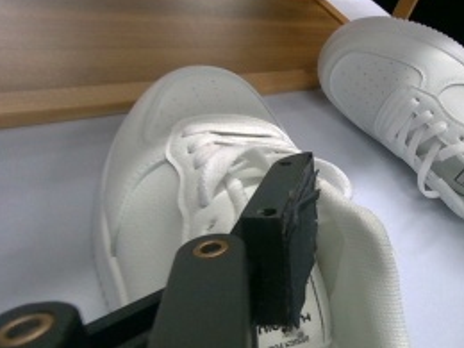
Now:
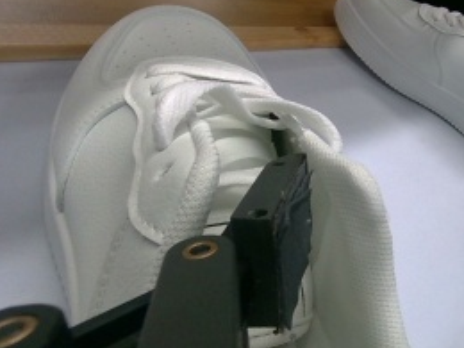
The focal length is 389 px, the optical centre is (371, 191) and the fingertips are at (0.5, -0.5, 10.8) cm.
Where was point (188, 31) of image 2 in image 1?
[214, 88]
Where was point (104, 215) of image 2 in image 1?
[154, 259]
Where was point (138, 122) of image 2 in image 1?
[179, 178]
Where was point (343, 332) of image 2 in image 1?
out of view
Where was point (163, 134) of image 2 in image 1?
[206, 194]
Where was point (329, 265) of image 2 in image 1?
[344, 296]
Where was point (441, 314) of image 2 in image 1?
[451, 338]
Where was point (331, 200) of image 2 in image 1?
[344, 241]
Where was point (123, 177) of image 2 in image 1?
[171, 227]
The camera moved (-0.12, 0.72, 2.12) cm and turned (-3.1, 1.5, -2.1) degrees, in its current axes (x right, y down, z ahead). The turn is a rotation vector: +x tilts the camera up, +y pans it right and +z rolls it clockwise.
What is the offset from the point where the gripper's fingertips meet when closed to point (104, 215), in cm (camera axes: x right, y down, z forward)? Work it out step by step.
In image 1: (154, 259)
Lens distortion: small
With the camera's turn undone = (154, 259) rotated by (3.1, -1.5, 2.1) degrees = (140, 230)
Disparity in x = 140 - 104 = 36 px
Pixels from centre = 140 - 371 = -231 px
Depth = (focal length · move right - pixels from centre · move ahead) / disparity = (389 · (-0.12) - (-231) · 2.12) / 36 = (-46.68 - (-489.72)) / 36 = 443.04 / 36 = 12.3 cm
Right of the camera = (x - centre x) · depth / focal length = (104 - 371) · 12.3 / 389 = -8.4 cm
Down from the camera = (y - centre y) · depth / focal length = (215 - 191) · 12.3 / 389 = 0.8 cm
Offset = (right, down, depth) - fingertips = (-8.4, 0.8, 12.3) - (0.5, -0.5, 10.8) = (-8.9, 1.3, 1.5) cm
Would the fingertips close on that exact spot? no
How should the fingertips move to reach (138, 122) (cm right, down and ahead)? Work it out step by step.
In image 1: (179, 178)
Lens distortion: small
With the camera's turn undone = (179, 178) rotated by (3.1, -1.5, 2.1) degrees = (166, 149)
Disparity in x = 166 - 138 = 28 px
Pixels from centre = 166 - 371 = -205 px
Depth = (focal length · move right - pixels from centre · move ahead) / disparity = (389 · (-0.12) - (-205) · 2.12) / 28 = (-46.68 - (-434.6)) / 28 = 387.92 / 28 = 13.9 cm
Right of the camera = (x - centre x) · depth / focal length = (138 - 371) · 13.9 / 389 = -8.3 cm
Down from the camera = (y - centre y) · depth / focal length = (122 - 191) · 13.9 / 389 = -2.5 cm
Offset = (right, down, depth) - fingertips = (-8.3, -2.5, 13.9) - (0.5, -0.5, 10.8) = (-8.8, -2.0, 3.1) cm
Would the fingertips close on that exact spot? no
